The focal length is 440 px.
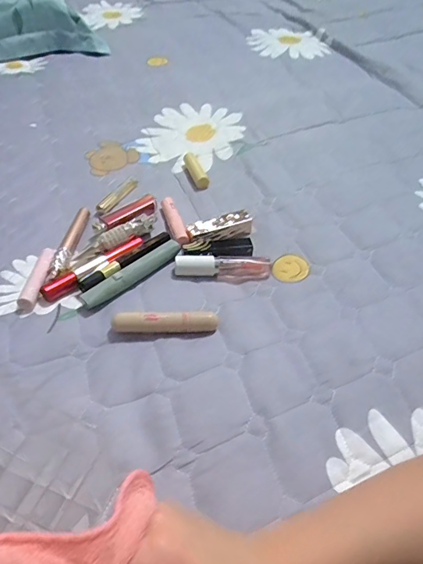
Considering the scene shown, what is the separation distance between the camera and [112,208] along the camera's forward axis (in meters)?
0.570

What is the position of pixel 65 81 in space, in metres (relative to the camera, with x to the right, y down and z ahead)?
(-0.282, -0.387, 0.858)

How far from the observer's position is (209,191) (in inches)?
24.21

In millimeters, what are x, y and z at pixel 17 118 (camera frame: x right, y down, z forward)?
(-324, -271, 734)

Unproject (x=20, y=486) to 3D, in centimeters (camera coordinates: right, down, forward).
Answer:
(-14.5, 15.5, 32.0)

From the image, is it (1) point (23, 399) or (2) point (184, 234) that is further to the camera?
(2) point (184, 234)

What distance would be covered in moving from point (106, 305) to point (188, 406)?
0.148 meters

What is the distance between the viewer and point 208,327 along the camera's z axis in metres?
0.433

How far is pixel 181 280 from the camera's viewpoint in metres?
0.483

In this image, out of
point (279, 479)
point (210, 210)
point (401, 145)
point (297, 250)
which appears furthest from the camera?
point (401, 145)

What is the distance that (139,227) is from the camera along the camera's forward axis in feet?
1.712

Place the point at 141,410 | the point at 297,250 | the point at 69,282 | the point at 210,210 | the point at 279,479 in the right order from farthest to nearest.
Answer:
the point at 210,210, the point at 297,250, the point at 69,282, the point at 141,410, the point at 279,479

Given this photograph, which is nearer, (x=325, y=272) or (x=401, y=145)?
(x=325, y=272)

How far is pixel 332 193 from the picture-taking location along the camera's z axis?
609 mm

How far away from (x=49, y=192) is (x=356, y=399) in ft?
1.509

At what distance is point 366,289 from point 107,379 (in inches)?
11.38

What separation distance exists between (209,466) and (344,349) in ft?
0.563

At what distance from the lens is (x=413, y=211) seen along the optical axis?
57.7 centimetres

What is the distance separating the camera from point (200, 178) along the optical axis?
60.6cm

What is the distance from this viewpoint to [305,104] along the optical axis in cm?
81.9

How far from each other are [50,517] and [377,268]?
16.16 inches

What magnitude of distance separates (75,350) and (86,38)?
30.18 inches
